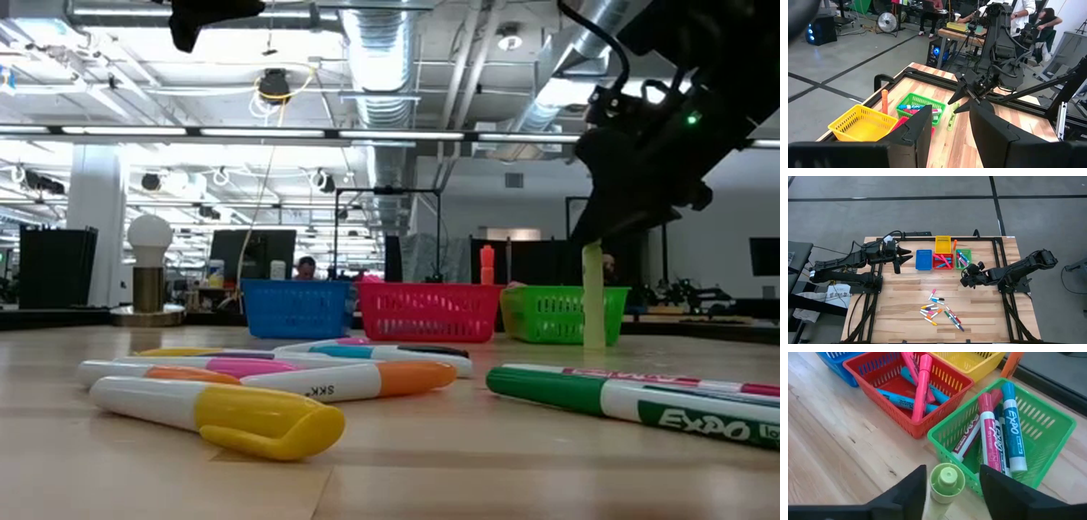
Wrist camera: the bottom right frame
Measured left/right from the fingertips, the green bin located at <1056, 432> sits 5.7 inches to the right.
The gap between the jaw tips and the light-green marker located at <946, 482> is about 1.3 inches.
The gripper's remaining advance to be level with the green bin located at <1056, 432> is 4.1 inches.
